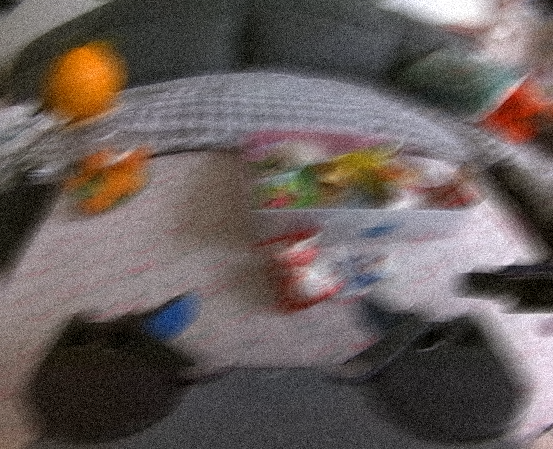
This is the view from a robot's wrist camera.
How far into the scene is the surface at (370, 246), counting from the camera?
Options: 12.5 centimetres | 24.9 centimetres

24.9 centimetres

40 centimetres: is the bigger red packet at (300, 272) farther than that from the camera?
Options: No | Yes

No

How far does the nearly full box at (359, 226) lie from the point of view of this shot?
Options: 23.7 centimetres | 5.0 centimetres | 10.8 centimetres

23.7 centimetres

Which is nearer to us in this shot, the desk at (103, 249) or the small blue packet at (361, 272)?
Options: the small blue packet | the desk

the small blue packet

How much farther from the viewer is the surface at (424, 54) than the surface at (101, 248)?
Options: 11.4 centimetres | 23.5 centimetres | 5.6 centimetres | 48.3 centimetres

48.3 centimetres

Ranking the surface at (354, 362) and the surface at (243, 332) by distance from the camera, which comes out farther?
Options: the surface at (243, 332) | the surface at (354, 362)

the surface at (243, 332)

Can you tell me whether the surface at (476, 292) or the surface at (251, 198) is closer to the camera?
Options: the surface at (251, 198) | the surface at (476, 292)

the surface at (476, 292)

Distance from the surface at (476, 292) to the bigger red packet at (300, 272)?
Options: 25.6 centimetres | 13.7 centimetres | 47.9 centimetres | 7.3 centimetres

13.7 centimetres

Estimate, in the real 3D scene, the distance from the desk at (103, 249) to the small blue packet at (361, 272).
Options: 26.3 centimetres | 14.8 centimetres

26.3 centimetres

